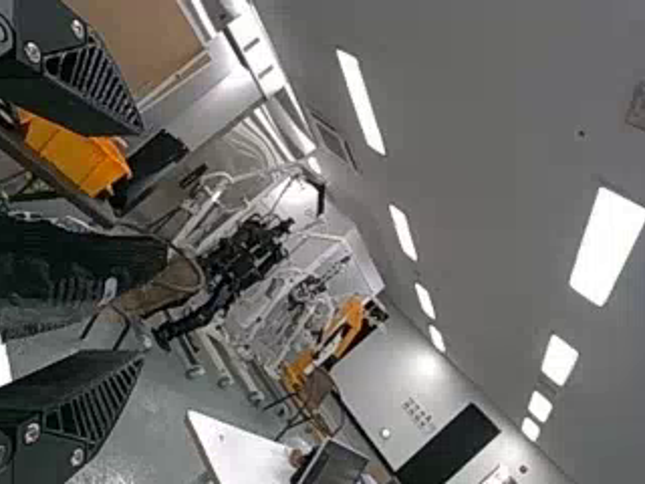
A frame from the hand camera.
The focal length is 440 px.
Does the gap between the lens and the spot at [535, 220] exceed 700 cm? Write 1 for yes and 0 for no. 0
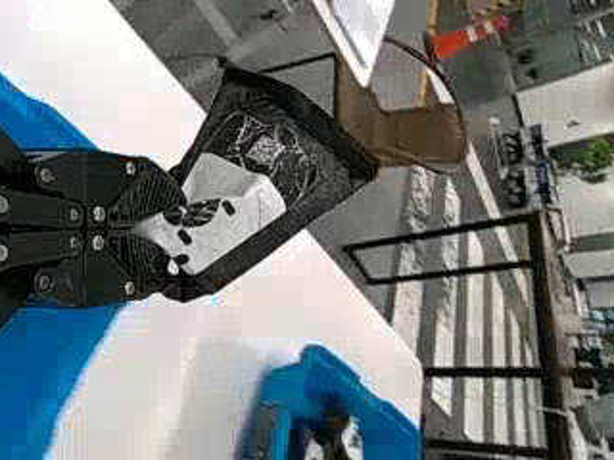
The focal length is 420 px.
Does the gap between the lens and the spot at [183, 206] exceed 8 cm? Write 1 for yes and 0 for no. 1
